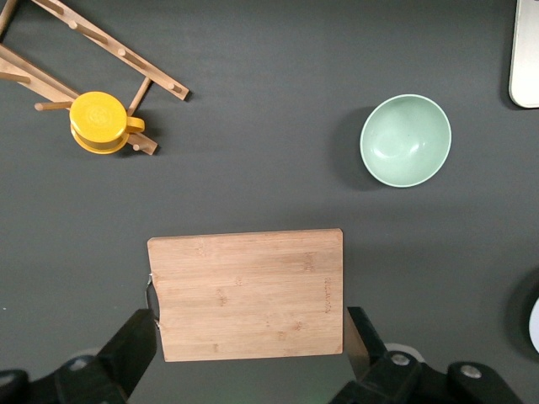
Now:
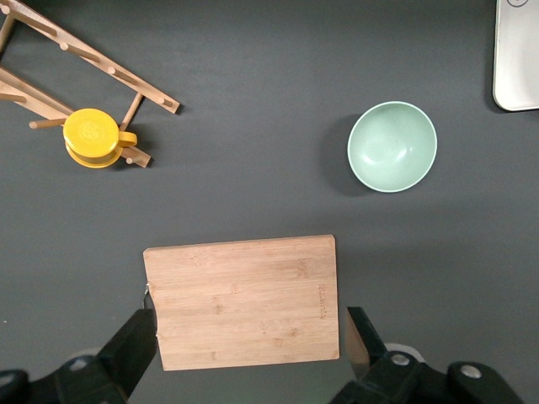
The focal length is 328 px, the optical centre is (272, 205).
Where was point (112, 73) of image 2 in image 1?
[121, 56]
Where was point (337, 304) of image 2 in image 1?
[342, 299]
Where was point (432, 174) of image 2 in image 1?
[444, 170]
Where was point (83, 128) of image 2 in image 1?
[91, 112]
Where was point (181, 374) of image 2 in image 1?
[182, 366]
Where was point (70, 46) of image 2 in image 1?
[79, 25]
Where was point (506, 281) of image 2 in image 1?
[512, 280]
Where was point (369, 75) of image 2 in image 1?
[384, 67]
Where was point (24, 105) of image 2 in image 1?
[28, 86]
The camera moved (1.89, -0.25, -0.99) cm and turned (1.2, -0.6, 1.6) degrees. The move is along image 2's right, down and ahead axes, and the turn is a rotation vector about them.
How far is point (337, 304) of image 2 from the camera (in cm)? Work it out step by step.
Same point in image 1: (342, 299)
Lens distortion: small
Corrected for the turn = (342, 299) rotated by (-1.2, 0.6, -1.6) degrees = (349, 305)
Disparity in x = 349 − 337 = 12 px
Pixels from centre = 349 − 272 = 77 px
Depth = (focal length × move right − pixels from centre × move ahead) / disparity = (328 × 1.89 − 77 × (-0.99)) / 12 = (619.92 − (-76.23)) / 12 = 696.15 / 12 = 58.0 cm
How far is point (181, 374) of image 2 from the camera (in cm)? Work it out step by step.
Same point in image 1: (182, 366)
Lens distortion: small
Corrected for the turn = (182, 366) rotated by (-1.2, 0.6, -1.6) degrees = (189, 377)
Disparity in x = 189 − 181 = 8 px, too small to triangulate
Depth by eye ≈ 62.5 cm
